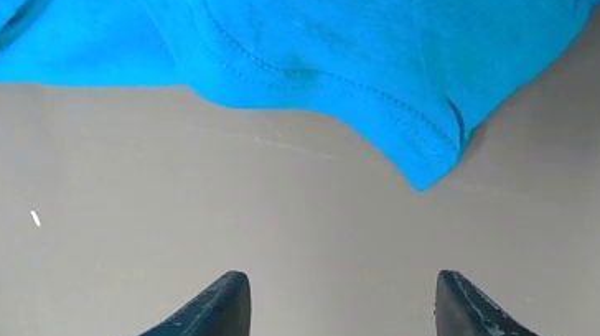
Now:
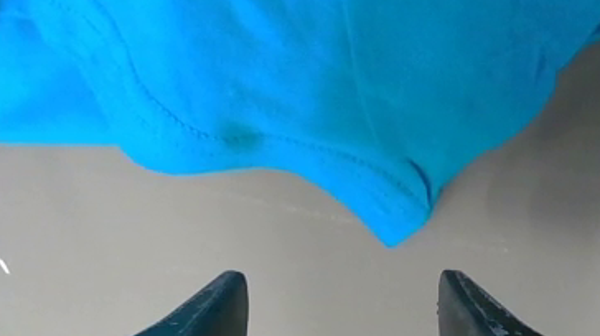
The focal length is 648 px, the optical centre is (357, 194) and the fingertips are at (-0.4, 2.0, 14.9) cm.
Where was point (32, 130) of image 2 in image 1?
[94, 72]
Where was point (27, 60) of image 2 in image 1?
[96, 5]
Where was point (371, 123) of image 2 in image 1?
[422, 56]
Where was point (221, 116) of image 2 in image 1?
[287, 46]
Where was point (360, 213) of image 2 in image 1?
[393, 157]
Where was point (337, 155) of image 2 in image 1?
[381, 96]
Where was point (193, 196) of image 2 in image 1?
[231, 144]
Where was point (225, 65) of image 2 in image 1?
out of view
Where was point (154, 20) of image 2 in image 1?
out of view
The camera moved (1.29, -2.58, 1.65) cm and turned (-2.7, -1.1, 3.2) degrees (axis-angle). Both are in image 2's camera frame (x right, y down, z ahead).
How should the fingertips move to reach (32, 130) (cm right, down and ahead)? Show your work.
Same point in image 1: (94, 72)
Lens distortion: small
With the camera's turn undone = (94, 72) rotated by (2.7, 1.1, -3.2) degrees = (99, 56)
Shift in y = 56 - 130 = -74 px
Pixels from centre = 56 - 194 = -138 px
Depth = (focal length · move down - pixels from centre · move ahead) / shift = (648 · (-2.58) - (-138) · 1.65) / (-74) = (-1671.84 - (-227.7)) / (-74) = -1444.14 / (-74) = 19.5 cm
Right of the camera = (x - centre x) · depth / focal length = (32 - 357) · 19.5 / 648 = -9.8 cm
Down from the camera = (y - centre y) · depth / focal length = (130 - 194) · 19.5 / 648 = -1.9 cm
Offset = (right, down, depth) - fingertips = (-9.8, -1.9, 19.5) - (-0.4, 2.0, 14.9) = (-9.4, -3.9, 4.6) cm
Between the fingers? no
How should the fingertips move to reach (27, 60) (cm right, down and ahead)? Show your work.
Same point in image 1: (96, 5)
Lens distortion: small
With the camera's turn undone = (96, 5) rotated by (2.7, 1.1, -3.2) degrees = (96, -12)
Shift in y = -12 - 60 = -72 px
Pixels from centre = -12 - 194 = -206 px
Depth = (focal length · move down - pixels from centre · move ahead) / shift = (648 · (-2.58) - (-206) · 1.65) / (-72) = (-1671.84 - (-339.9)) / (-72) = -1331.94 / (-72) = 18.5 cm
Right of the camera = (x - centre x) · depth / focal length = (27 - 357) · 18.5 / 648 = -9.4 cm
Down from the camera = (y - centre y) · depth / focal length = (60 - 194) · 18.5 / 648 = -3.8 cm
Offset = (right, down, depth) - fingertips = (-9.4, -3.8, 18.5) - (-0.4, 2.0, 14.9) = (-9.0, -5.8, 3.6) cm
Between the fingers? no
